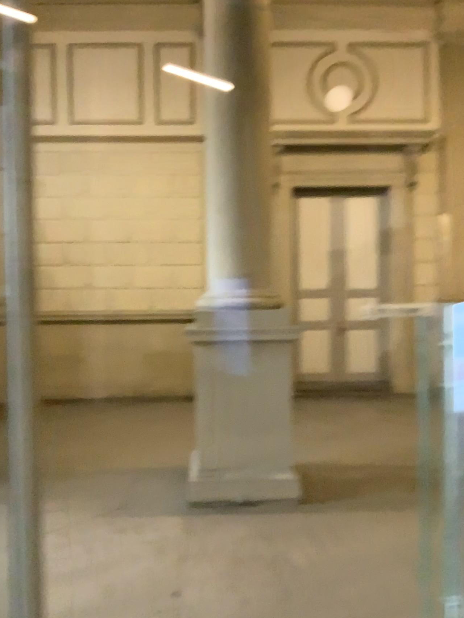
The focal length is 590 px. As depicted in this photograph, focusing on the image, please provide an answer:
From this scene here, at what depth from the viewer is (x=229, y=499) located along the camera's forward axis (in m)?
4.34

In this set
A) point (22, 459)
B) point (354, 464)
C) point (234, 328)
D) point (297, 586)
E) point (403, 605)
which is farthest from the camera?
point (354, 464)

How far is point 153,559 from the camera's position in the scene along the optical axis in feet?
11.3

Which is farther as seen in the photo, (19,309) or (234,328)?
(234,328)

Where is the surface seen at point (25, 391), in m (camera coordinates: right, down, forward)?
(-0.50, 0.20, 1.42)

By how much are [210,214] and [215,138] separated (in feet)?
1.91

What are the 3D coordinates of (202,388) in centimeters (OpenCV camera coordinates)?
(-23, 60, 442)

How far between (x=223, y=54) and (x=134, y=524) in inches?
137

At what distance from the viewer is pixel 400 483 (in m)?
4.61

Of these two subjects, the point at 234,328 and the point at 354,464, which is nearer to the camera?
the point at 234,328

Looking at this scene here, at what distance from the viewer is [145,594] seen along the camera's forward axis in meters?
3.04

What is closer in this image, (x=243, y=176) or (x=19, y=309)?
(x=19, y=309)

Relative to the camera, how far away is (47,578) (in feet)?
10.5

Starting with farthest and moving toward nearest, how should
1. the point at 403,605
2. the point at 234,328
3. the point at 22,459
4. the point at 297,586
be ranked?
the point at 234,328 → the point at 297,586 → the point at 403,605 → the point at 22,459

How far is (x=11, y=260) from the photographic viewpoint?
4.60 ft

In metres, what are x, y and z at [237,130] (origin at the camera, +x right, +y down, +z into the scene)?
(0.04, -1.37, 4.51)

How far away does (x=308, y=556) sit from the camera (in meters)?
3.46

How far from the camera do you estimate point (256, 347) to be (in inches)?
173

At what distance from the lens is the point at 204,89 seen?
4480 millimetres

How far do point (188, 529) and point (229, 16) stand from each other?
3.72 m

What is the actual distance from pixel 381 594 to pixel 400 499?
141cm

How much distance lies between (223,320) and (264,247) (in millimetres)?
673

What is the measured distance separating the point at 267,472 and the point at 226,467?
31 centimetres
